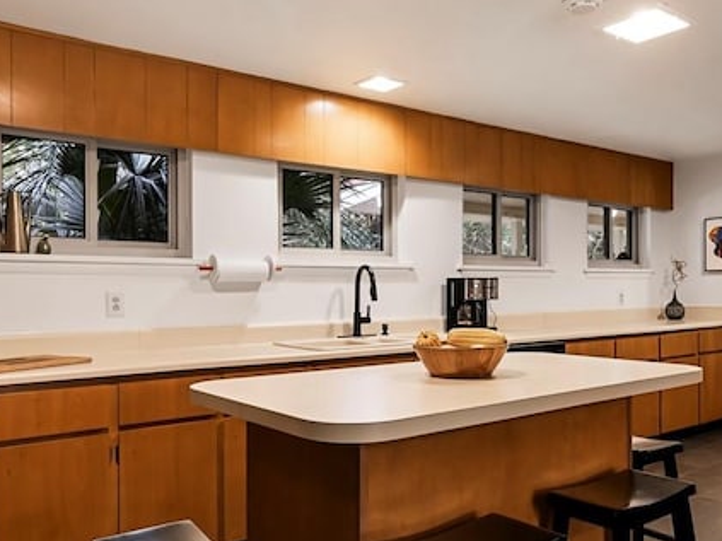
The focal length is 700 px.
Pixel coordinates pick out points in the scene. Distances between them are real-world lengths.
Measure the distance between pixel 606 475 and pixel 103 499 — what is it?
72.4 inches

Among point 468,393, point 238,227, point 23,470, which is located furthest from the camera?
point 238,227

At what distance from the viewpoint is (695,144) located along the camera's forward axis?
17.0 ft

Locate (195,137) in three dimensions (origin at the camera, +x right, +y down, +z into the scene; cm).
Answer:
(-80, -65, 351)

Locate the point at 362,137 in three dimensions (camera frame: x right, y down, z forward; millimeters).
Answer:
(17, -768, 4070)

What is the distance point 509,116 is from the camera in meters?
4.46

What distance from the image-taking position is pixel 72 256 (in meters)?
3.23

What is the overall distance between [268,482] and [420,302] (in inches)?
102

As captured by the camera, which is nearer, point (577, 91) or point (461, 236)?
point (577, 91)

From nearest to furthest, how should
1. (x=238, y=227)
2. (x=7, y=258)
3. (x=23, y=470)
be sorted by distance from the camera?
(x=23, y=470)
(x=7, y=258)
(x=238, y=227)

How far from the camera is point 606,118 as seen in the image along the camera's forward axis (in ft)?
14.7

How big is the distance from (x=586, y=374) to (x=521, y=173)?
9.82ft

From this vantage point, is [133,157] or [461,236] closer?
[133,157]

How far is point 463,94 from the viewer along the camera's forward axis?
3.97 m

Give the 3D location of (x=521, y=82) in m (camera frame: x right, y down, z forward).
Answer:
(0.87, -1.01, 3.73)

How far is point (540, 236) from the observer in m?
5.12

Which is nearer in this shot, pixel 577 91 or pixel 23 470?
pixel 23 470

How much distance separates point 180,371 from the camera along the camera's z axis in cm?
285

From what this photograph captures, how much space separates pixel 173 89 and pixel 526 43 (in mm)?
1678

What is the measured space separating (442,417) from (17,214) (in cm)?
234

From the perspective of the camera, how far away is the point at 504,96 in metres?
4.00

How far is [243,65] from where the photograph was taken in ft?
11.6

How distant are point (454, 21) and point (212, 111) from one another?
52.0 inches
